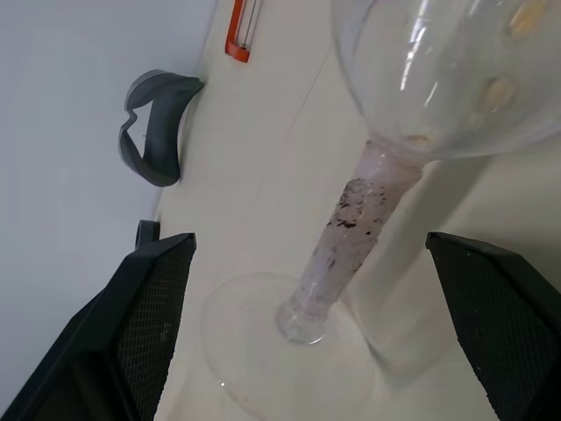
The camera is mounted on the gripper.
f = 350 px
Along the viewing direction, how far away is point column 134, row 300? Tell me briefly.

It's roughly 6 centimeters from the lens.

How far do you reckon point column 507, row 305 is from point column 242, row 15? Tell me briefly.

About 37 centimeters apart.

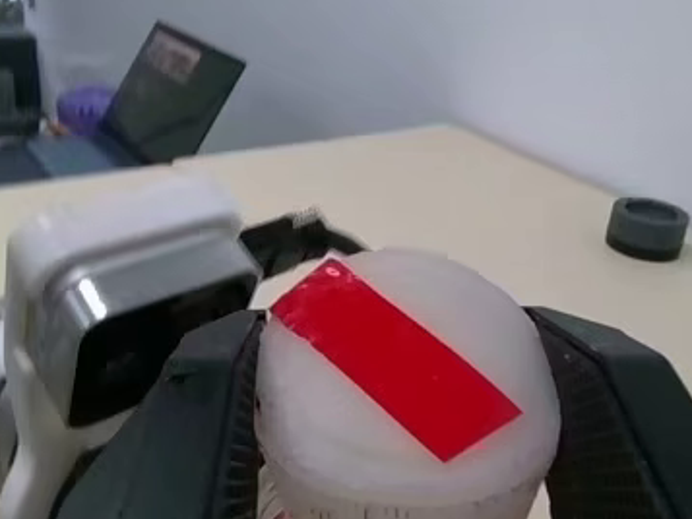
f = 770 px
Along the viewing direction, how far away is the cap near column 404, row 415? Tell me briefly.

It's roughly 8 centimeters from the lens.

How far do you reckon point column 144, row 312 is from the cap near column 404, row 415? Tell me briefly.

About 8 centimeters apart.

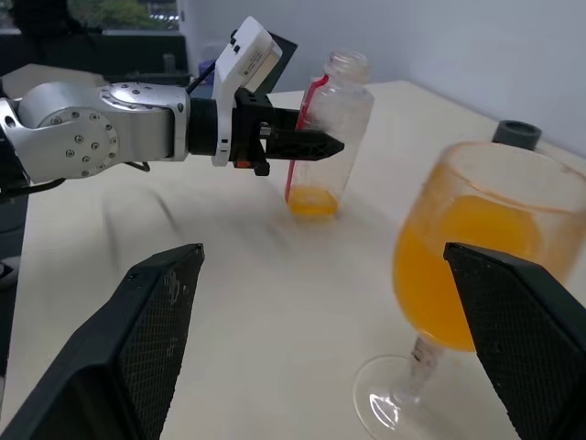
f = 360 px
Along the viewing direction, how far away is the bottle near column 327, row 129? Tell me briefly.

It's roughly 32 centimeters from the lens.

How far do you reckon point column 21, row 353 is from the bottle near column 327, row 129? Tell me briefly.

About 29 centimeters apart.

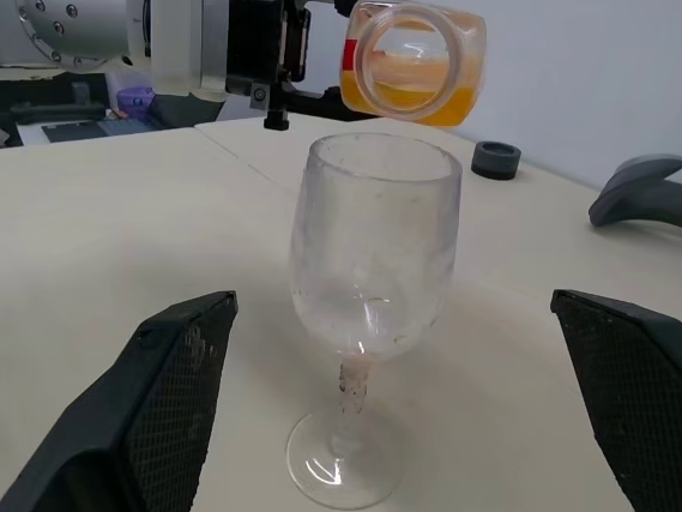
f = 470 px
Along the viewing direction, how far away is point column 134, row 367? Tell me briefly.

It's roughly 7 centimeters from the lens.

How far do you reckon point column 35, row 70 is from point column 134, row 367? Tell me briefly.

About 24 centimeters apart.

